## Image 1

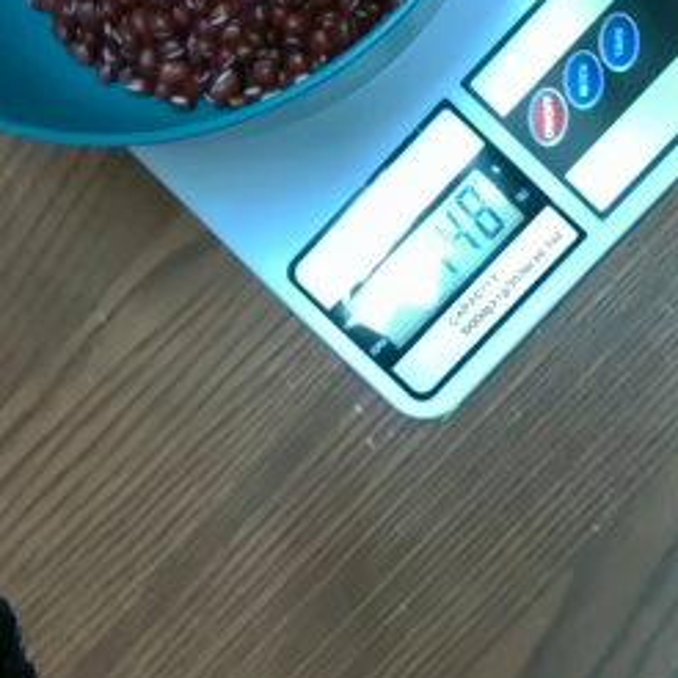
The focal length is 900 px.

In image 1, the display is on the right.
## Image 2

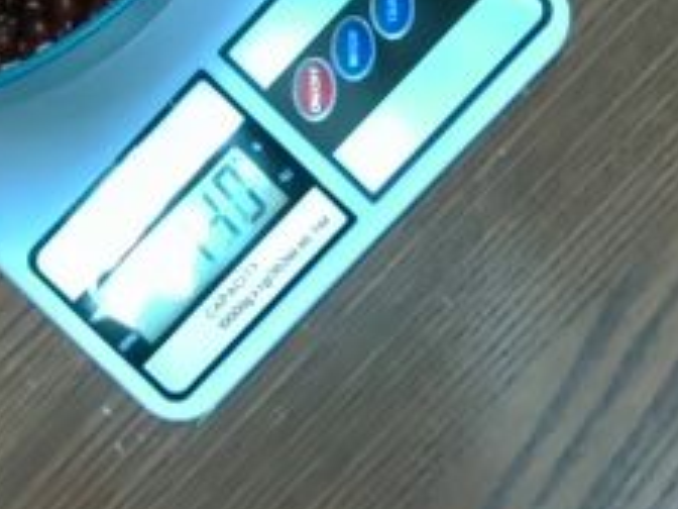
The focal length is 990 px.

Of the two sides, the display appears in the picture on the left.
